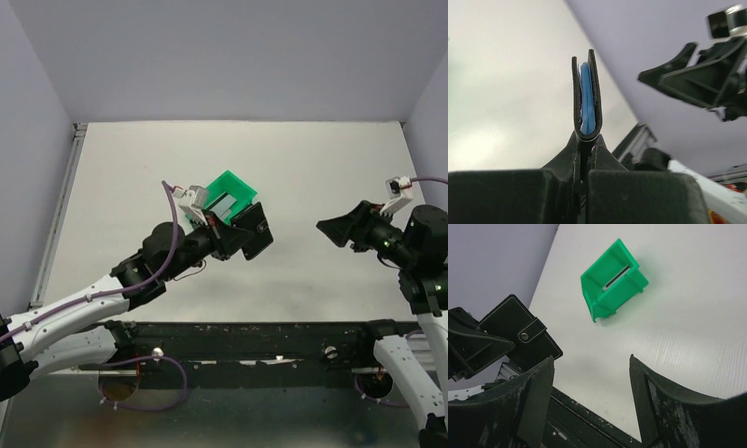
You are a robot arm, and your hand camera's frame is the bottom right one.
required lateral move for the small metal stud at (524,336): Left.
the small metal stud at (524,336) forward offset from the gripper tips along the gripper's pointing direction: 3.2 in.
